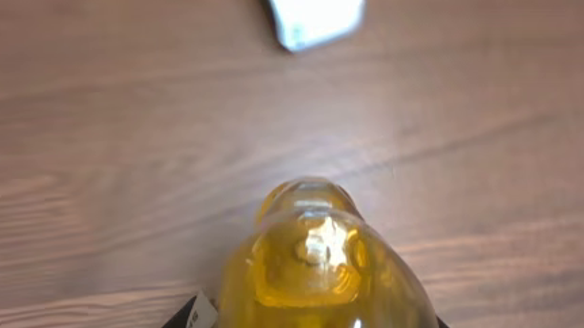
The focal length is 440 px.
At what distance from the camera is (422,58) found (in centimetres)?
49.4

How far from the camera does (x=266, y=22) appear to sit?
0.490 meters

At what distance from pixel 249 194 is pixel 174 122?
0.109m

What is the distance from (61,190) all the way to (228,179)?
6.43 inches

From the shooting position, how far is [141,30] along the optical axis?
478mm

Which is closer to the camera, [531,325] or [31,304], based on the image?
[31,304]

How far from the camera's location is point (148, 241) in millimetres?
437

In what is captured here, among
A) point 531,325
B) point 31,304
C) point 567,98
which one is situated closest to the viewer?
point 31,304

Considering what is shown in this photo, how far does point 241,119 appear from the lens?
46.7cm

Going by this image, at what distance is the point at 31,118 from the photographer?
45.2 centimetres

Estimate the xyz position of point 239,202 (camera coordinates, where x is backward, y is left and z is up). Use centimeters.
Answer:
(-45.0, 5.3, -3.9)

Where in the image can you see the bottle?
[312,298]

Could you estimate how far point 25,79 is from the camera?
45.9 cm

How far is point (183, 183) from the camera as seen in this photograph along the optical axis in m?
0.450

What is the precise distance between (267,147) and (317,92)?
8.1 cm

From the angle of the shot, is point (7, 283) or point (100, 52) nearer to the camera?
point (7, 283)

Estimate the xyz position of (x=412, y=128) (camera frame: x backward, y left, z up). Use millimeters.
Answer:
(-478, -132, 39)

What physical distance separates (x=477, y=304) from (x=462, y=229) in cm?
7.7
